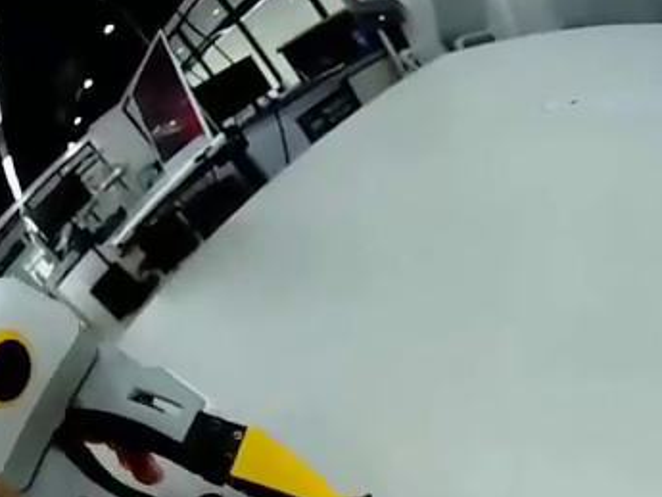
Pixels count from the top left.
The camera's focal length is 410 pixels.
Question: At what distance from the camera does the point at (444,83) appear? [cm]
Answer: About 68.6 cm.

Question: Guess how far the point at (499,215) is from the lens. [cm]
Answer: 26.1 cm from the camera.

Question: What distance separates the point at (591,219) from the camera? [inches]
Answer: Depth: 8.3 in.

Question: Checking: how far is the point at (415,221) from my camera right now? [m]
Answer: 0.314 m or so.

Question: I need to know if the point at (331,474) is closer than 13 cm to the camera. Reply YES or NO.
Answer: NO

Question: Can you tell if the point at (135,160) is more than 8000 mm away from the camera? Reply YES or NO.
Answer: NO

